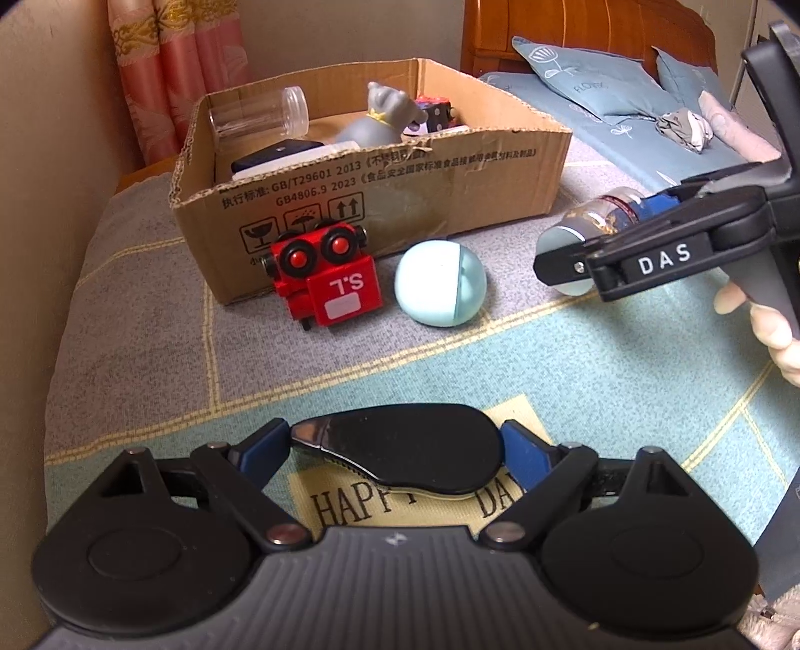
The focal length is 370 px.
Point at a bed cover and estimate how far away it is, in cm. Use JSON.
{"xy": [150, 325], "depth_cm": 20.0}
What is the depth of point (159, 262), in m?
0.235
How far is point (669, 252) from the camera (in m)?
0.103
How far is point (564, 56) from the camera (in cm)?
84.7
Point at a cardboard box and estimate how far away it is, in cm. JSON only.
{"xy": [380, 195], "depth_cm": 19.6}
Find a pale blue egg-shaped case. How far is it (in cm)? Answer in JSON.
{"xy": [440, 285], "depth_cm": 19.4}
